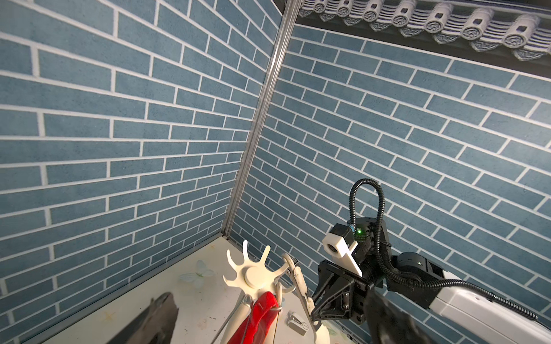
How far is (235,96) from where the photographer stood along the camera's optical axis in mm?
618

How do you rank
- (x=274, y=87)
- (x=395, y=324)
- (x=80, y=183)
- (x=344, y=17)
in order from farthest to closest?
(x=274, y=87) > (x=344, y=17) > (x=80, y=183) > (x=395, y=324)

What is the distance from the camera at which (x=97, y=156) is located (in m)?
0.374

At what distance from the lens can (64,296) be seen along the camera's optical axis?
17.44 inches

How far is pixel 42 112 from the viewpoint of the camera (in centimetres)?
28.8

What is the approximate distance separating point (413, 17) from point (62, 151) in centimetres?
83.4

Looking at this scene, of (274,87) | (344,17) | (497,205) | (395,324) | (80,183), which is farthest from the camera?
(274,87)

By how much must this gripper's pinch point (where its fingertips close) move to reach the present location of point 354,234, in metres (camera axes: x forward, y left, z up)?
(0.268, -0.161, -0.039)

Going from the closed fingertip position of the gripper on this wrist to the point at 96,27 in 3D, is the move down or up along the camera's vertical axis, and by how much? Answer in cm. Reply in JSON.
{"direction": "up", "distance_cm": 27.7}

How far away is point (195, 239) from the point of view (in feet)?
2.609

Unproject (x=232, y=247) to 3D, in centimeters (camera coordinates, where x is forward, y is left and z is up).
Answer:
(85.3, 16.5, -26.3)

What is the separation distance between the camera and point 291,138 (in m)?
0.727

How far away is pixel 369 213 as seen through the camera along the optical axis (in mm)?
645

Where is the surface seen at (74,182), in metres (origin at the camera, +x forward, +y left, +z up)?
(0.361, 0.366, 0.004)

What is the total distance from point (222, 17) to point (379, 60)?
0.445m

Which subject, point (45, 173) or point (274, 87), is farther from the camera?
point (274, 87)

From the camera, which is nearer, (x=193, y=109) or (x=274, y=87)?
(x=193, y=109)

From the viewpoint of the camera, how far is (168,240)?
2.167 ft

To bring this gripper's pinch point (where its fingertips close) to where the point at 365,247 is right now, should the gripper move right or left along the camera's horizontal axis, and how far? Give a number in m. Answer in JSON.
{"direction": "right", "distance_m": 0.179}

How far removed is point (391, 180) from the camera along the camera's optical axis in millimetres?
596

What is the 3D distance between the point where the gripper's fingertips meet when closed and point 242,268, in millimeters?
160

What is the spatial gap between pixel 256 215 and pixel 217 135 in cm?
38.3

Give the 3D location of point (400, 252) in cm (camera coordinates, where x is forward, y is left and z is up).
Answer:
(61.8, -42.2, -20.5)

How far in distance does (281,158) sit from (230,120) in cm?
23.7

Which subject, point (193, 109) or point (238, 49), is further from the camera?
point (238, 49)

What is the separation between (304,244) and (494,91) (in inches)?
26.39

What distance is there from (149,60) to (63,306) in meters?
0.561
